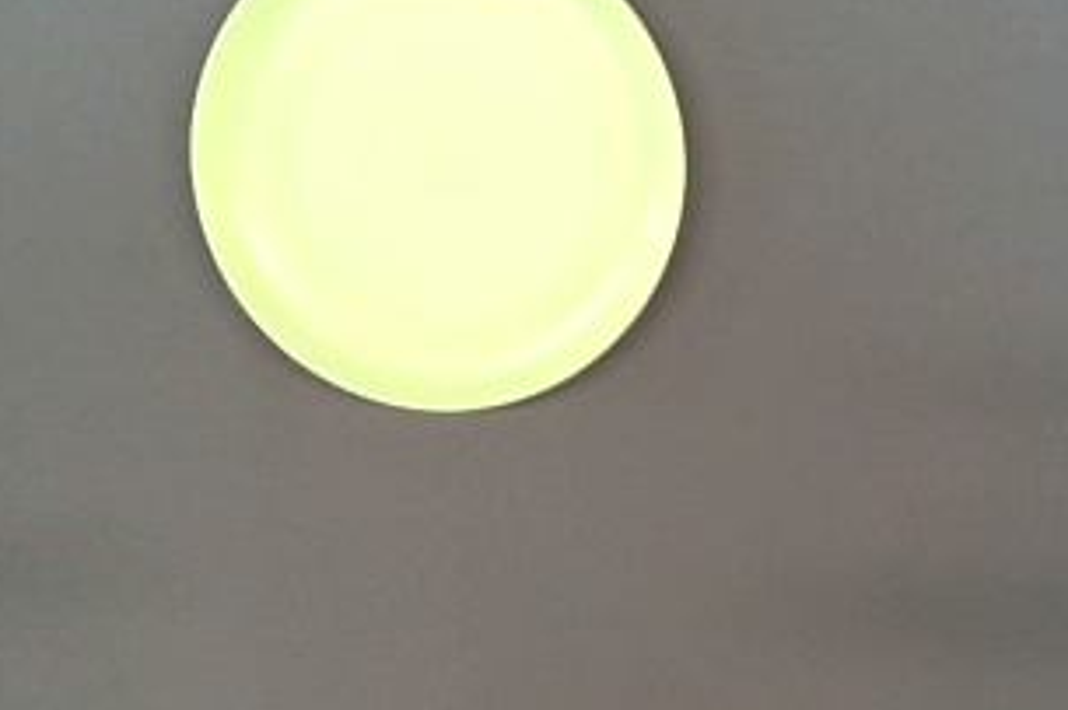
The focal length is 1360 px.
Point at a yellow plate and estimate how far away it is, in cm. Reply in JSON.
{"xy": [432, 134], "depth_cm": 51.6}
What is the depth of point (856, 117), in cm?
51.8
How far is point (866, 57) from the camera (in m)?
0.511
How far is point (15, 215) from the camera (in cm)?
52.9
